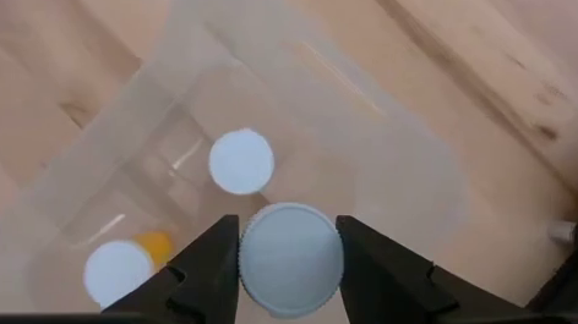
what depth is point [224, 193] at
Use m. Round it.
0.23 metres.

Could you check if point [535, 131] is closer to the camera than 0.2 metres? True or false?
false

